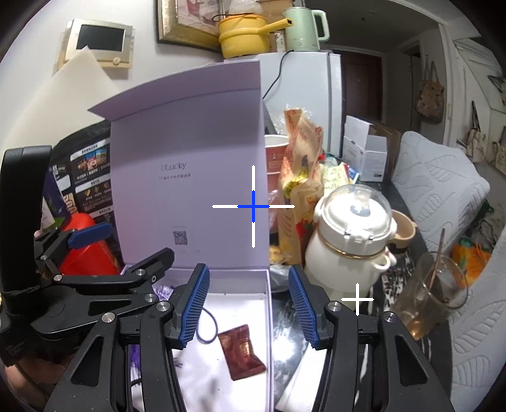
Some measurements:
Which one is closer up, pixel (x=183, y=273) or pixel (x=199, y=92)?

Pixel (x=199, y=92)

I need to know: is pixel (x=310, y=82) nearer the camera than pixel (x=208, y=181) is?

No

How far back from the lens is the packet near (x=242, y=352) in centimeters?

About 18.9 centimetres

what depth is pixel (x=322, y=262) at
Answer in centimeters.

About 18.8 centimetres

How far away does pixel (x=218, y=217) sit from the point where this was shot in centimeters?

About 22.8 centimetres

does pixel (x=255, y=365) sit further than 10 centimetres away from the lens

Yes

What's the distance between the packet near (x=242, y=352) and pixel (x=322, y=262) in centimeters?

About 13.9 centimetres

